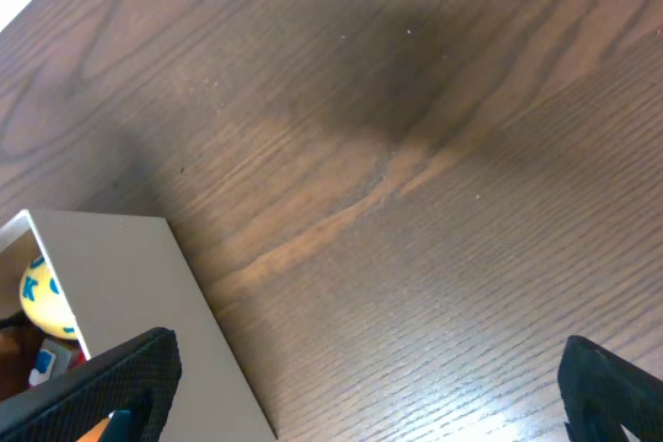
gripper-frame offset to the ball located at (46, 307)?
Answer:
left by 17.9cm, then down by 6.6cm, then forward by 10.8cm
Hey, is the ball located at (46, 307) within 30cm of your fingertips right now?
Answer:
yes
